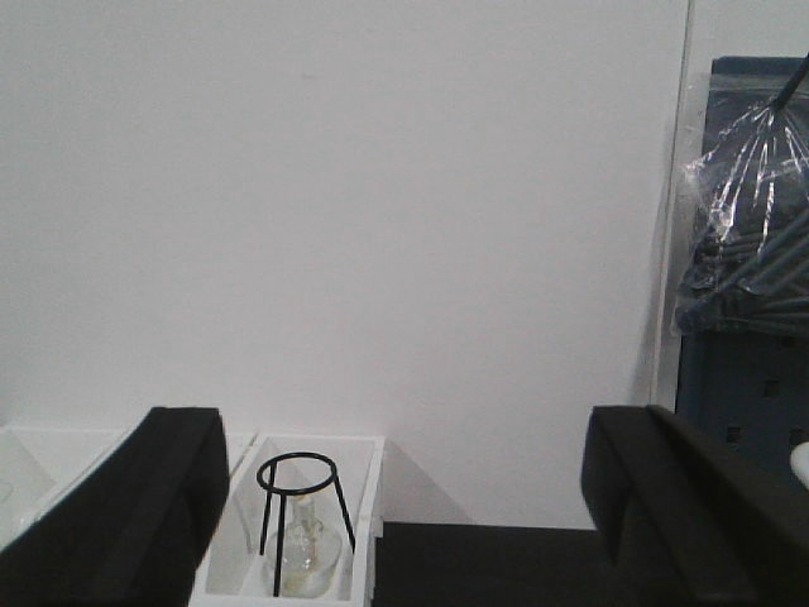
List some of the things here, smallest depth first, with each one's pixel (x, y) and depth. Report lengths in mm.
- white tray: [229, 572], 613 mm
- clear plastic bag: [748, 268], 619 mm
- clear glass flask: [311, 549], 653 mm
- black metal ring stand: [266, 472], 675 mm
- dark blue panel: [748, 391], 706 mm
- white tray: [39, 467], 755 mm

